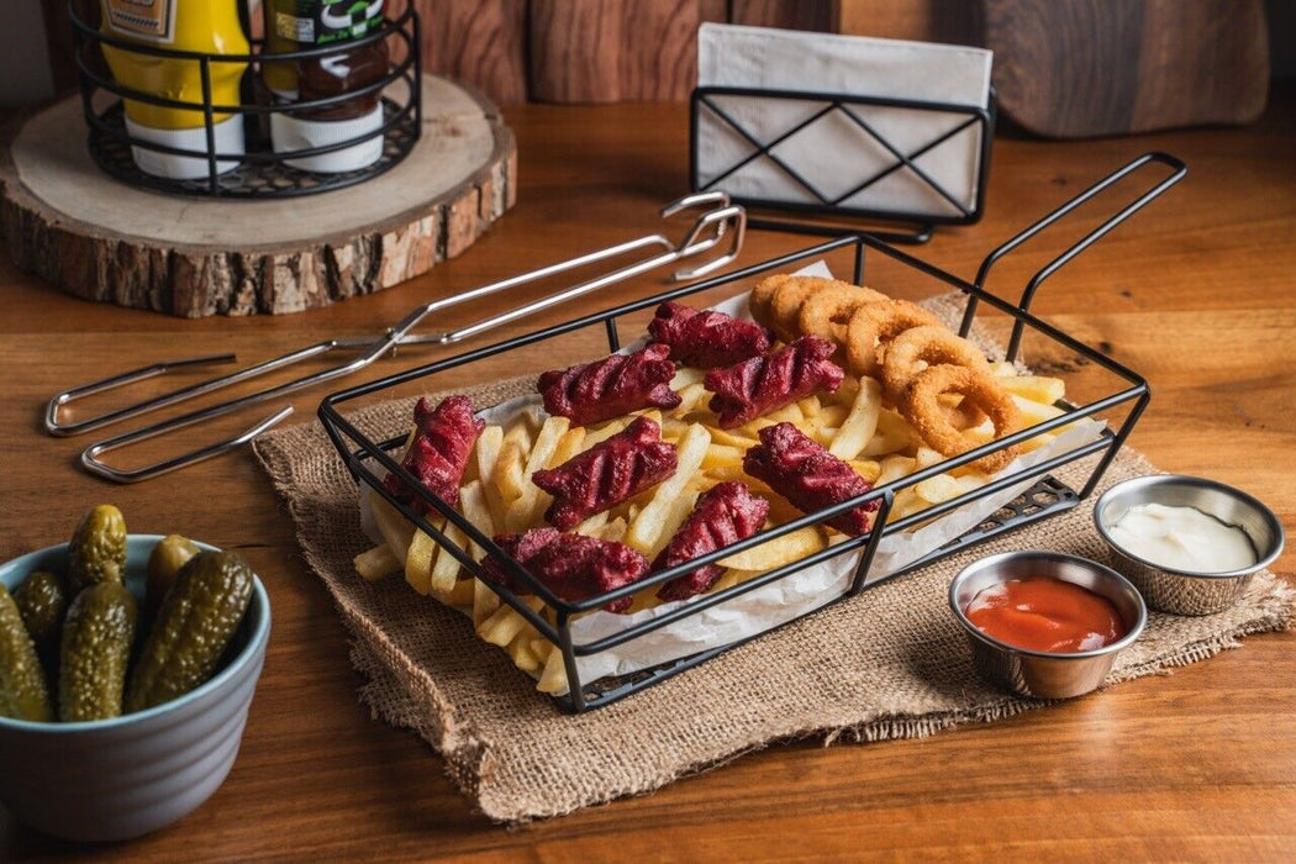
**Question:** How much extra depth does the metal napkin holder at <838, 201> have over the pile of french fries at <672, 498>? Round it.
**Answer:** 34 cm.

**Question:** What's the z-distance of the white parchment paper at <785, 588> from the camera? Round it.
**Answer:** 77 cm.

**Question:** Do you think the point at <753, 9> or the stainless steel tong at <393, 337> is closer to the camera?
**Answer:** The stainless steel tong at <393, 337>.

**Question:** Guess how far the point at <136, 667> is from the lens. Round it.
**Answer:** 69 cm.

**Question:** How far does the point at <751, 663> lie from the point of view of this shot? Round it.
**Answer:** 78 cm.

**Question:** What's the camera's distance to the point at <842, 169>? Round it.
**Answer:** 111 cm.

